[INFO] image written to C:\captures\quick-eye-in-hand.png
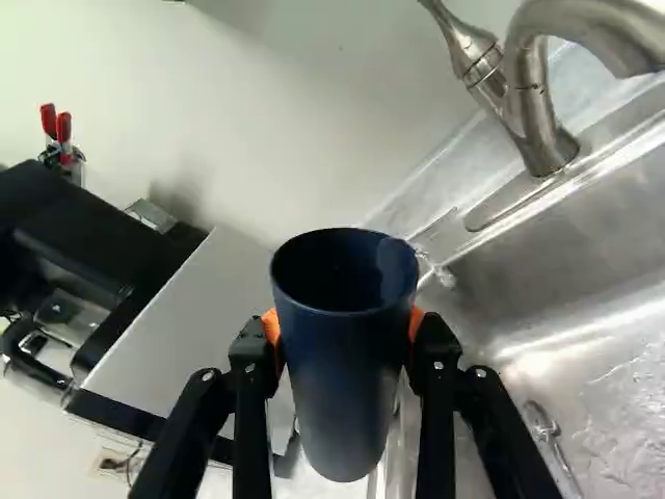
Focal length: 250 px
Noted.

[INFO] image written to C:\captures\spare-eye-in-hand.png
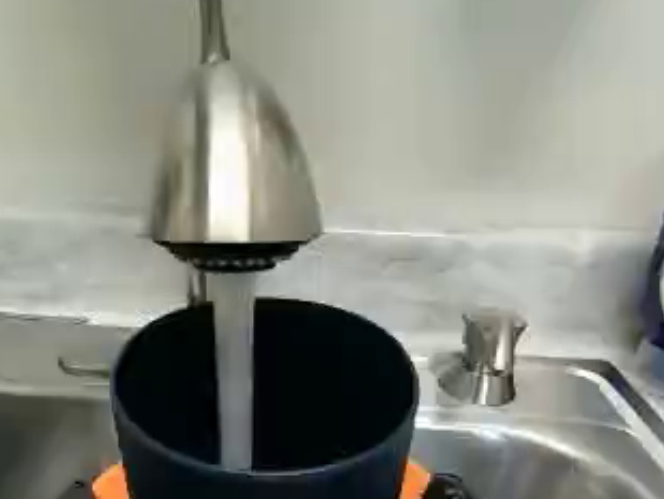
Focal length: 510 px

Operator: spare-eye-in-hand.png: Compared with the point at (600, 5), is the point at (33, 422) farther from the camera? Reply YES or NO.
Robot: NO
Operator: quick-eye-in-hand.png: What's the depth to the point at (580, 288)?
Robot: 13.7 inches
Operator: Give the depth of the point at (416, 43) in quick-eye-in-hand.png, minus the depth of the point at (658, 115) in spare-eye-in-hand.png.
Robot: -4.3 inches
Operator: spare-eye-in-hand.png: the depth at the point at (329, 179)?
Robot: 18.0 inches
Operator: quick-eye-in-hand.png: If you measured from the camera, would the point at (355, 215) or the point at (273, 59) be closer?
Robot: the point at (273, 59)
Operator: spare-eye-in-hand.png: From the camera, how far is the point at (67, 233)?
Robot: 17.4 inches
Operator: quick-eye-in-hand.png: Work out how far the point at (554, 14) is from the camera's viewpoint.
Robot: 4.8 inches
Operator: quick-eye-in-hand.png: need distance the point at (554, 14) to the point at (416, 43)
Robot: 10.8 inches
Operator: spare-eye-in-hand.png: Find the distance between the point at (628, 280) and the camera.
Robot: 18.0 inches
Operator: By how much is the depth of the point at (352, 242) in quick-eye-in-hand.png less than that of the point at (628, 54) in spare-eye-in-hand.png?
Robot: 10.9 inches
